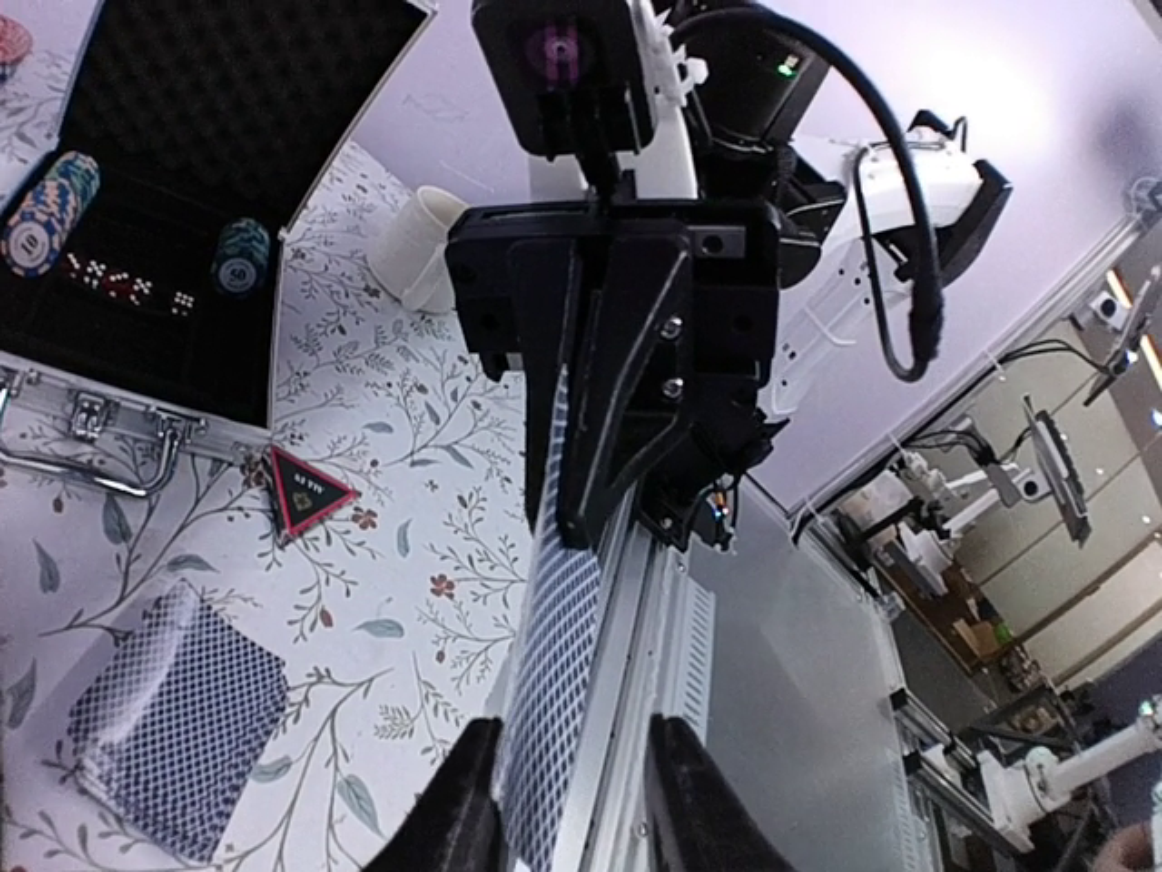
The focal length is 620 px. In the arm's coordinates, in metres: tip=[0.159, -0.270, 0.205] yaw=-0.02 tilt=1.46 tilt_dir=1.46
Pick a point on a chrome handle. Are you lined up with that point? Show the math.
Chrome handle: pixel (171, 427)
Spot straight below the gripper: (534, 763)
Offset right in the picture: about -0.123 m
Offset up in the picture: about 0.171 m
Picture right, in the arm's axes = (cos(yaw), sin(yaw)) = (cos(-0.02), sin(-0.02)) = (1.000, -0.020)
Picture up, in the arm's axes = (-sin(yaw), cos(yaw)) = (0.020, 1.000)
Move = offset right * picture right + offset up * picture up = -0.123 * (1.000, -0.020) + 0.171 * (0.020, 1.000) = (-0.120, 0.173) m
New position = tip + move = (0.159, -0.270) + (-0.120, 0.173) = (0.039, -0.097) m
Distance to move = sqrt((-0.120)^2 + 0.173^2) = 0.211 m
Lined up (within 0.02 m)? 0.211 >= 0.02, so no
